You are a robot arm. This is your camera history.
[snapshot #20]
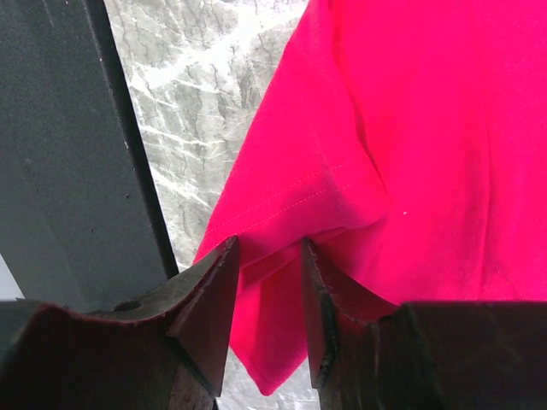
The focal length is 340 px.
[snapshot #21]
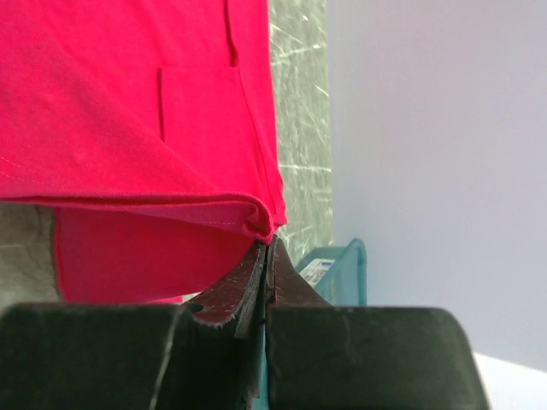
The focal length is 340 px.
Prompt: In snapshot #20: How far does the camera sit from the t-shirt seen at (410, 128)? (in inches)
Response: 4.8 inches.

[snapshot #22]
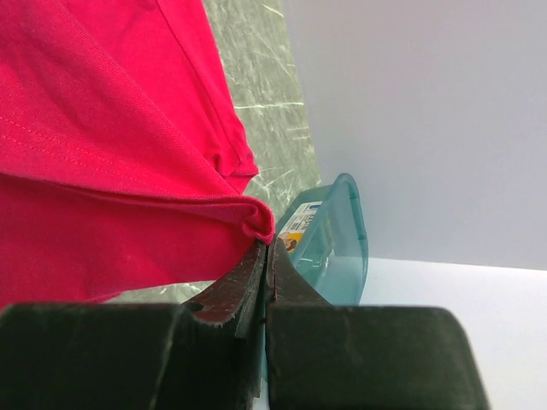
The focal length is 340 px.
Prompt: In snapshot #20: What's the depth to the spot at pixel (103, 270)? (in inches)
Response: 7.7 inches.

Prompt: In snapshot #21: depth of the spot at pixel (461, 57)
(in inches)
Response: 20.8 inches.

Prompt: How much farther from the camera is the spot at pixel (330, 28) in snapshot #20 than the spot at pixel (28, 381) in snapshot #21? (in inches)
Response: 3.2 inches.

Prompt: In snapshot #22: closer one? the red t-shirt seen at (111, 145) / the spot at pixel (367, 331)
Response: The spot at pixel (367, 331).

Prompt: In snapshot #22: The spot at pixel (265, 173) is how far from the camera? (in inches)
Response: 20.2 inches.

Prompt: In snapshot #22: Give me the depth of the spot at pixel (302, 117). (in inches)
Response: 24.6 inches.

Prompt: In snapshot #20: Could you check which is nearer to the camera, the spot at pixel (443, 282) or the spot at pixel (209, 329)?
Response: The spot at pixel (209, 329).

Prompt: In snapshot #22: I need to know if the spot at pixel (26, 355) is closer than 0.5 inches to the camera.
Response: Nope.

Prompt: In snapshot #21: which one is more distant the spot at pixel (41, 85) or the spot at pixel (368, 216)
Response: The spot at pixel (368, 216).

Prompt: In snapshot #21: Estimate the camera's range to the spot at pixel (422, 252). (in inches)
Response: 25.9 inches.

